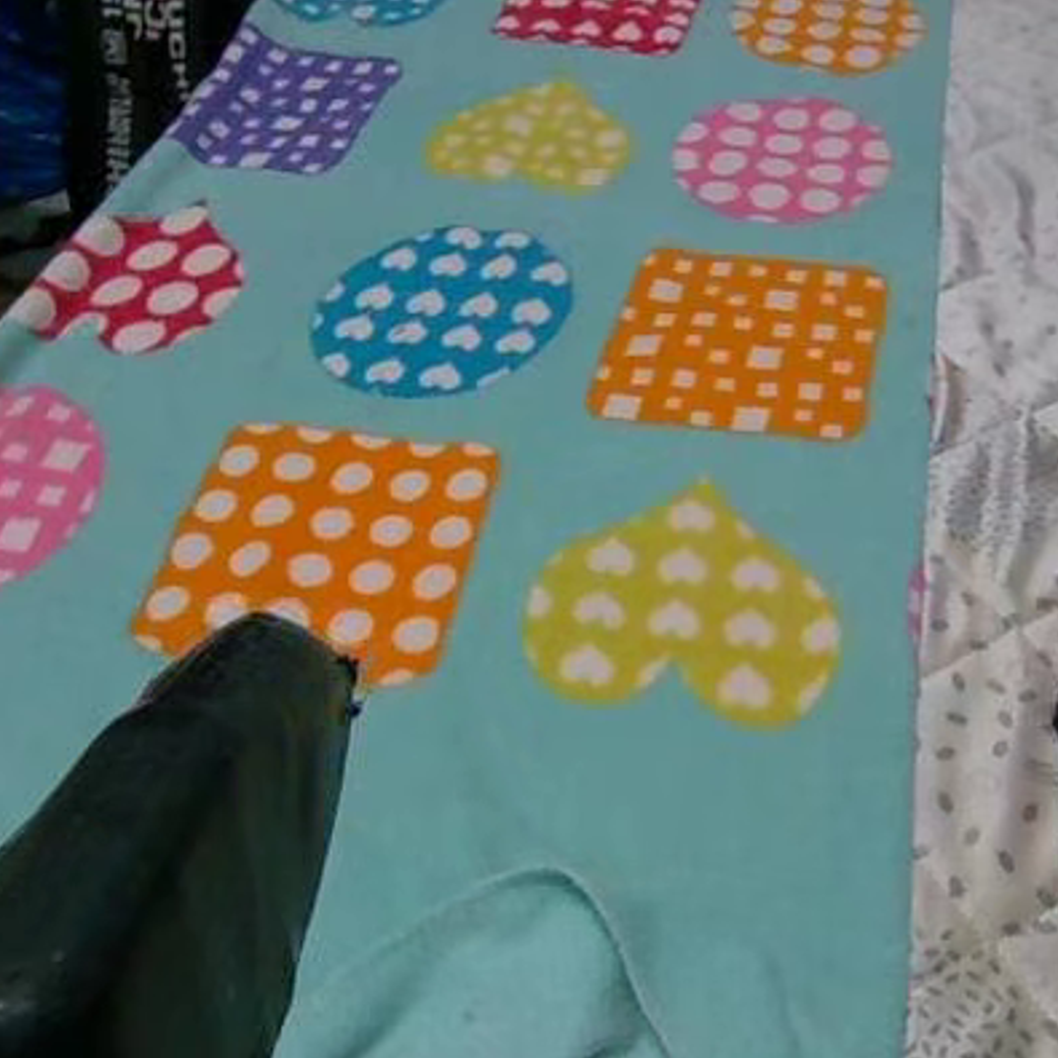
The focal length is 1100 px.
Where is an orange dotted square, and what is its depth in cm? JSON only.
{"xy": [336, 531], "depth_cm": 48.0}
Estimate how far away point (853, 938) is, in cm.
36.3
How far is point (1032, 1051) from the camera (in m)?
0.346
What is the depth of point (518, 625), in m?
0.444
